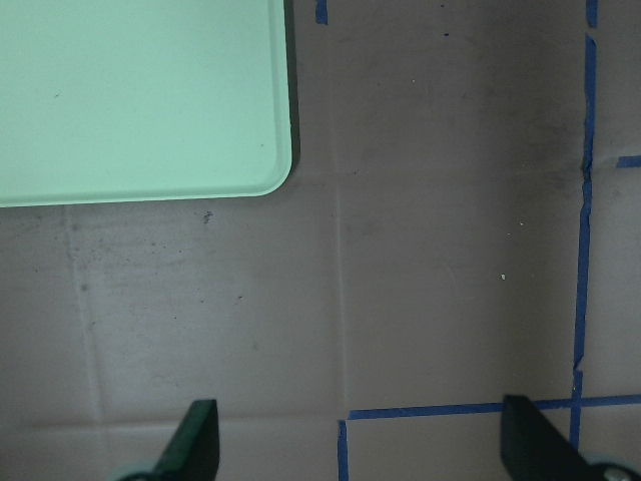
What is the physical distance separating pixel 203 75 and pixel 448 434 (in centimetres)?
42.1

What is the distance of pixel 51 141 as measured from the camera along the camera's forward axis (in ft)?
1.361

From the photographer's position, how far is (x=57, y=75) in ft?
1.329

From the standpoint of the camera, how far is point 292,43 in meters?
0.405

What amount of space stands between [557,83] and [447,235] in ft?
0.544

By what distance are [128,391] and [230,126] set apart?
0.915 ft

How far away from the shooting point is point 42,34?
1.308ft

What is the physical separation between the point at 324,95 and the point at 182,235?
0.599ft

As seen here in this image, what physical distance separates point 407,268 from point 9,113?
0.386 meters

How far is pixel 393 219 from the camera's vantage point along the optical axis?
43.5cm

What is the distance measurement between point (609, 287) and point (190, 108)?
1.405ft

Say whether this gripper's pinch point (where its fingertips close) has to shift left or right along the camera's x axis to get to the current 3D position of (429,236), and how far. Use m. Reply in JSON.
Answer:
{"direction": "right", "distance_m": 0.089}

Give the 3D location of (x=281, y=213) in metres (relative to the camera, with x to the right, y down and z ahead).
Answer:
(-0.037, -0.026, 0.432)

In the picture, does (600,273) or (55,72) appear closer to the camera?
(55,72)

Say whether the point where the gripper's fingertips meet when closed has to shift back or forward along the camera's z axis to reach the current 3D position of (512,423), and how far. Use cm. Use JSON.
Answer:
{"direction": "back", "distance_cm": 2.4}

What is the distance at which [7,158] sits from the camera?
0.417 metres

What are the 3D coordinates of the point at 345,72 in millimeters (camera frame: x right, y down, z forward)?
(20, -150, 410)

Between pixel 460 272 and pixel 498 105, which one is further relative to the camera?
pixel 460 272

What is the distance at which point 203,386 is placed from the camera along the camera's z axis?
463 millimetres

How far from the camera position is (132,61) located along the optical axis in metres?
0.405

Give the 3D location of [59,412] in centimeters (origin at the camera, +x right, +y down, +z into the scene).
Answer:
(-26.3, 17.1, 46.5)

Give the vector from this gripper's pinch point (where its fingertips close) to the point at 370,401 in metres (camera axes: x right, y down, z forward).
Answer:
(0.036, 0.103, 0.308)

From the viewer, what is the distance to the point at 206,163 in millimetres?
422

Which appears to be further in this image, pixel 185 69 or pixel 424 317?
pixel 424 317

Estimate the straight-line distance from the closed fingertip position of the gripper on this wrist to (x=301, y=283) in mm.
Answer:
287
